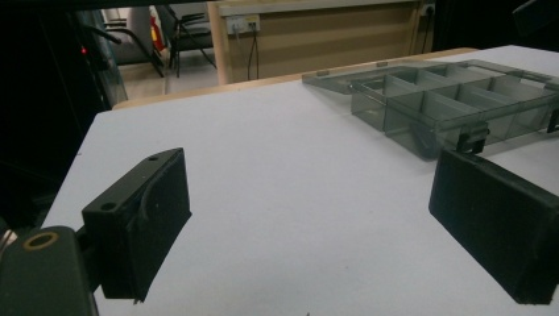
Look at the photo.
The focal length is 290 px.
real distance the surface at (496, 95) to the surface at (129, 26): 243 cm
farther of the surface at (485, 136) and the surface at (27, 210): the surface at (27, 210)
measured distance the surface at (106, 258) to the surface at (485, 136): 29 cm
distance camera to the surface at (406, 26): 130 cm
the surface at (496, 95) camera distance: 28 cm
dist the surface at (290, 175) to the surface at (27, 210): 122 cm
